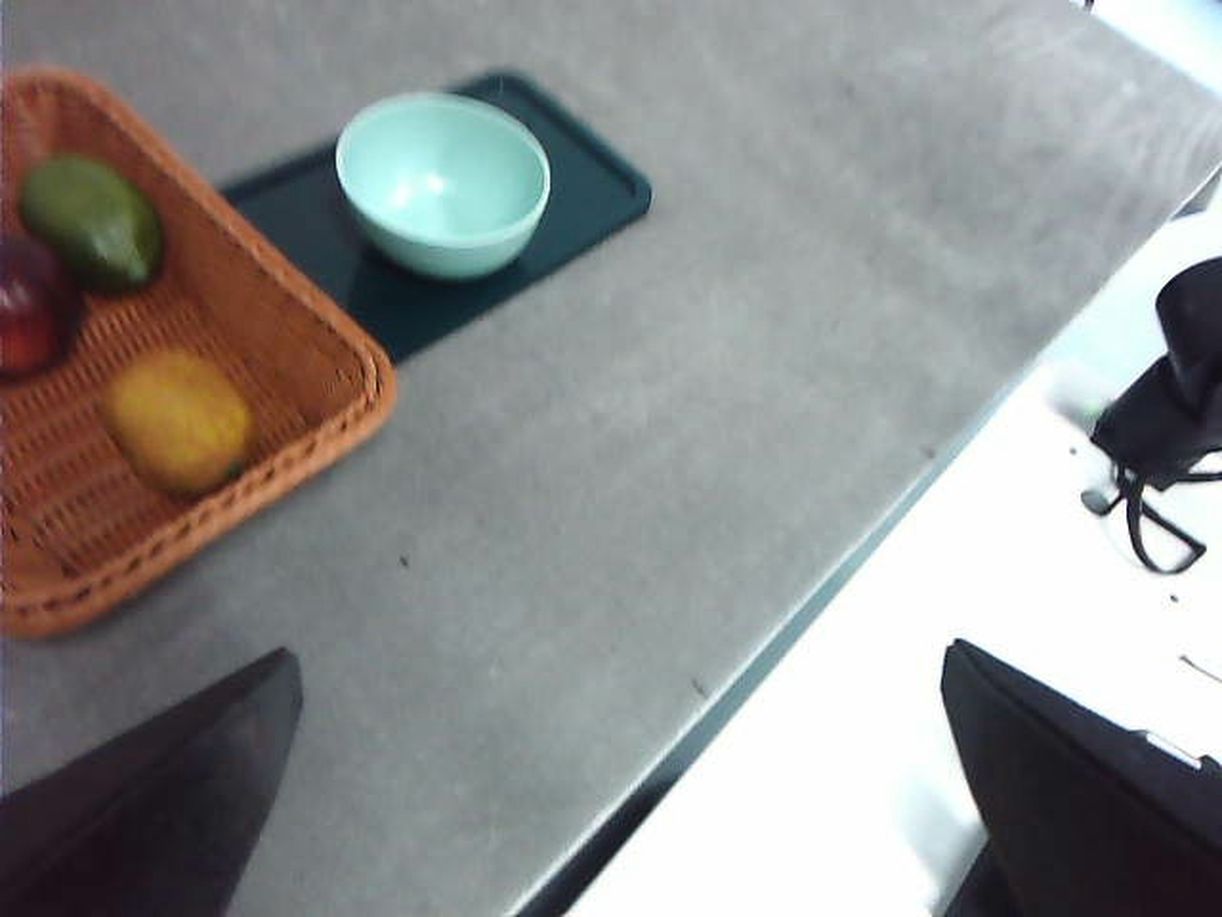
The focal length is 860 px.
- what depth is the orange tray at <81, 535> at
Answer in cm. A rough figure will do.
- ~40 centimetres
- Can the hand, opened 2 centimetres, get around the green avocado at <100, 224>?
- no
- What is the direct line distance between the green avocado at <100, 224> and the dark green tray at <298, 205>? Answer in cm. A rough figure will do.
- ~13 centimetres
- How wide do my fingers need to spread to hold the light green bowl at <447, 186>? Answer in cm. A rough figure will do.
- ~12 centimetres
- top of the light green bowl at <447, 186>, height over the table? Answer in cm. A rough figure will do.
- ~6 centimetres
